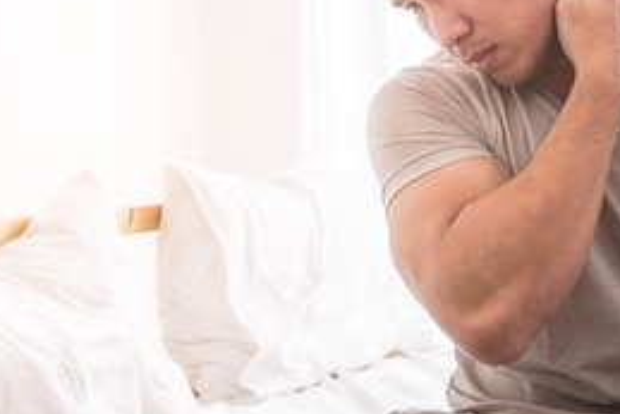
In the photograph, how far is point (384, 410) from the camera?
88.5 inches

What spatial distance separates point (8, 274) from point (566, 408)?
2.73ft

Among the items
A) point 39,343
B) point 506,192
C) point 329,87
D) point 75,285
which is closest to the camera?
point 506,192

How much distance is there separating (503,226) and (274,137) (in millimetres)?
2504

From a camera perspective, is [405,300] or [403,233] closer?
[403,233]

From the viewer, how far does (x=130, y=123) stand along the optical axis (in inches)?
128

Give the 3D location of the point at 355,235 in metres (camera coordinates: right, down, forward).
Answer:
(0.09, 0.06, 2.69)

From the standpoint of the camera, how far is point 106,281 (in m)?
1.93

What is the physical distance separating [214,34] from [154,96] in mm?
427

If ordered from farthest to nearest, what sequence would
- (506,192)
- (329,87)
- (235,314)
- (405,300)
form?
(329,87), (405,300), (235,314), (506,192)

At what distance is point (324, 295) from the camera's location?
8.26ft

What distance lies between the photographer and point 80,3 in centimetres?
295

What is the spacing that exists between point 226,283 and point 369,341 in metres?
0.38

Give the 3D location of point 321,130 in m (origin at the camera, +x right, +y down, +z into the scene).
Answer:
(0.03, -0.21, 3.66)

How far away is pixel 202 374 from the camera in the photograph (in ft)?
7.46

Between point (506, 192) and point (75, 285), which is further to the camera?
point (75, 285)

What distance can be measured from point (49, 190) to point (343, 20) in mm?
1219

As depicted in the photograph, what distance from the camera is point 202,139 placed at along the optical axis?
3780 millimetres

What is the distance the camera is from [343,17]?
3.65 metres

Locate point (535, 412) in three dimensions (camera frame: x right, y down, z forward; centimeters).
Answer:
(23, 21, 139)

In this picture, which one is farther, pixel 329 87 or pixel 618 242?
pixel 329 87

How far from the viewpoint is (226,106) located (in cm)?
378

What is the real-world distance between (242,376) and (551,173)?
3.62 feet
